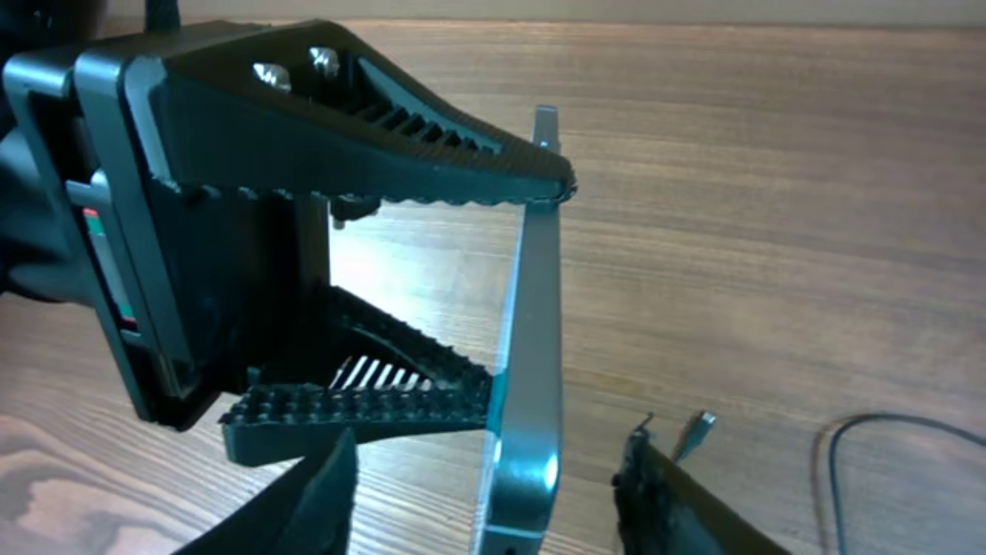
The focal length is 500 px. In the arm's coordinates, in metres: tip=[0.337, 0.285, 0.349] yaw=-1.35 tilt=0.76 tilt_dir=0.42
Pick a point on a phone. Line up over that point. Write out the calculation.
Phone: pixel (527, 384)
Going straight down, the gripper lands at: (568, 441)
Gap right in the picture ≈ 0.012 m (measured parallel to the ground, though from here the point appears left of the landing spot)
Gap up in the picture ≈ 0.011 m
Picture right, in the arm's axes = (cos(yaw), sin(yaw)) = (cos(-1.35), sin(-1.35)) = (0.219, -0.976)
Picture up, in the arm's axes = (-sin(yaw), cos(yaw)) = (0.976, 0.219)
Move = gap right × picture right + gap up × picture up = 0.012 × (0.219, -0.976) + 0.011 × (0.976, 0.219) = (0.013, -0.009) m
New position = tip + move = (0.337, 0.285) + (0.013, -0.009) = (0.350, 0.276) m
Length of the move = √(0.013² + (-0.009)²) = 0.016 m
Lined up already (within 0.02 m)? 0.016 < 0.02, so yes
